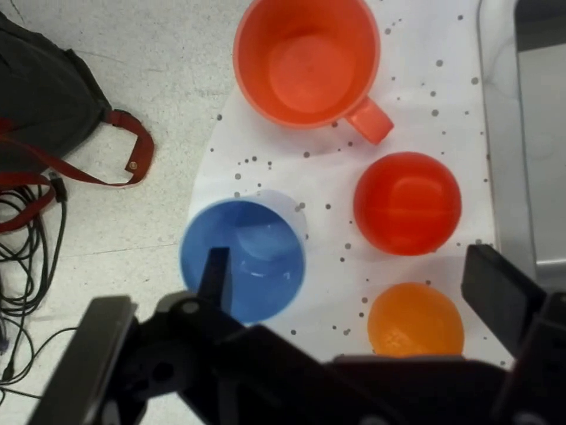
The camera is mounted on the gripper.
Comparing the orange ball near column 415, row 321 with the surface at column 160, row 18, the object at greater depth is the surface at column 160, row 18.
Comparing the handle near column 371, row 121 with the surface at column 124, row 333, the object at greater depth is the handle near column 371, row 121.
Comparing the surface at column 242, row 78 with the surface at column 85, row 388, the object at greater depth is the surface at column 242, row 78.
Comparing the surface at column 65, row 149 with the surface at column 236, row 167, the object at greater depth is the surface at column 65, row 149.
From the surface at column 85, row 388 to the orange ball near column 415, row 321 it is 14.5 cm.
The surface at column 483, row 218 sits 20.7 cm from the camera.
